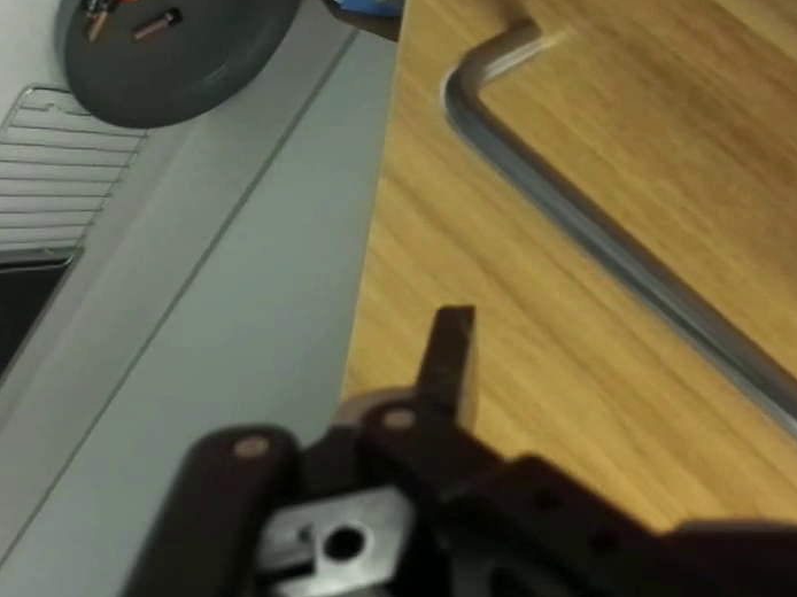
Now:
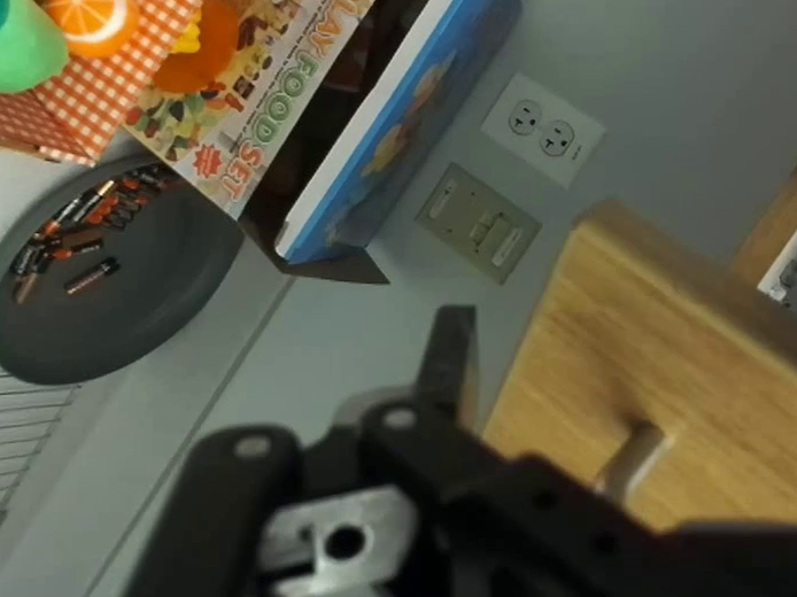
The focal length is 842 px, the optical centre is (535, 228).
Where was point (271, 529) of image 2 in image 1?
on the gripper
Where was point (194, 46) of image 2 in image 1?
out of view
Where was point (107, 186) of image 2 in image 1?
out of view
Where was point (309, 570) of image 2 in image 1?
on the gripper
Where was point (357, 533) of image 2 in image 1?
on the gripper
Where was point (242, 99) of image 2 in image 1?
out of view
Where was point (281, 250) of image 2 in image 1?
out of view
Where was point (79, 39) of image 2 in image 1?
out of view
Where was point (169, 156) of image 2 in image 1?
out of view
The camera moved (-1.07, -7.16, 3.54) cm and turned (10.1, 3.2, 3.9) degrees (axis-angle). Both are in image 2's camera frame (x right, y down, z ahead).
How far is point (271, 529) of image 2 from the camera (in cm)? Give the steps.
In image 1: it moves with the camera, so can't triangulate
Depth ≈ 9.9 cm
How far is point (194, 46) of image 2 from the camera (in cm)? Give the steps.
In image 1: out of view, so can't triangulate
Depth ≈ 66.8 cm
